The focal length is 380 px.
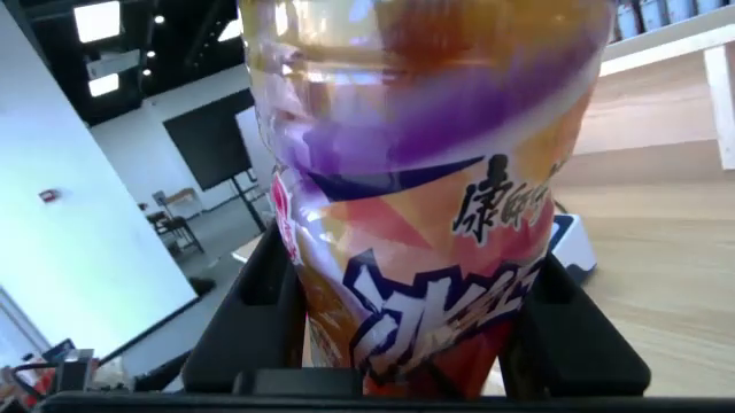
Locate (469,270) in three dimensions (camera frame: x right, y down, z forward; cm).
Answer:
(1.9, 1.2, 7.0)

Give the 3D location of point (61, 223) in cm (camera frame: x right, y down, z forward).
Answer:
(-235.2, 12.3, 290.9)

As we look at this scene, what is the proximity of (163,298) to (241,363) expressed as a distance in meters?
3.754

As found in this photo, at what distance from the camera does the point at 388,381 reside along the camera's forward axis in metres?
0.084

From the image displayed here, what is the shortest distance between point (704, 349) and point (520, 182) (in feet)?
1.141

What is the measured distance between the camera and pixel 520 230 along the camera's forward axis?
70mm

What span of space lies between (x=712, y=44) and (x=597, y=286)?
0.312 meters

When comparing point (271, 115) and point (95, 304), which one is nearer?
point (271, 115)

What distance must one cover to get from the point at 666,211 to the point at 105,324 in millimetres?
3676

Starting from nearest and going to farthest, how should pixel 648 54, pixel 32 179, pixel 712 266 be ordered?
pixel 712 266, pixel 648 54, pixel 32 179

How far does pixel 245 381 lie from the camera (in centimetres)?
6.3

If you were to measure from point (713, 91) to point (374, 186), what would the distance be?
1.936ft

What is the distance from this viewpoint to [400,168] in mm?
60

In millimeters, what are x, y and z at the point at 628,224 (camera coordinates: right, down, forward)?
(330, 21, 471)

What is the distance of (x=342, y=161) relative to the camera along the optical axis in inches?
2.42

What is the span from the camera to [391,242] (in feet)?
0.219

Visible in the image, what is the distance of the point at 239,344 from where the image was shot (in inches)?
2.87

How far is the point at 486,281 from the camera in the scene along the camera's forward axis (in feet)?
0.239

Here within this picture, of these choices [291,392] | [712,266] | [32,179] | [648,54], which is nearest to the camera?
[291,392]

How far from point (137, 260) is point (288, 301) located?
3.660m

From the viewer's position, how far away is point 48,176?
283.3 cm

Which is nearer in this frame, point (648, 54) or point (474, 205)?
point (474, 205)

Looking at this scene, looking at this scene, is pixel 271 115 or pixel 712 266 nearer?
pixel 271 115
